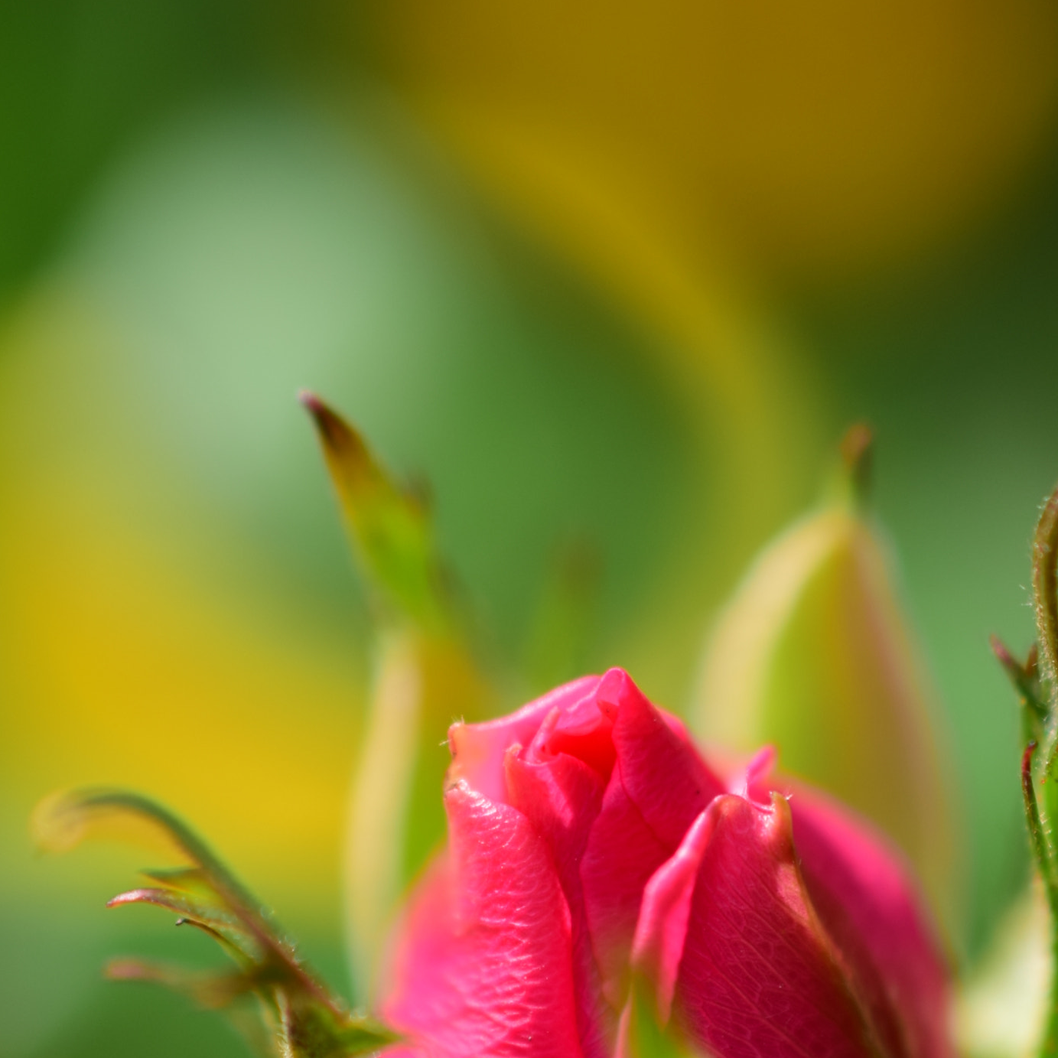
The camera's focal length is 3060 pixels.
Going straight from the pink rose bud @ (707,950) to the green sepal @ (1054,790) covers 0.012 m.
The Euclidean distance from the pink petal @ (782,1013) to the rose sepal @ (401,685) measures 0.024 m.
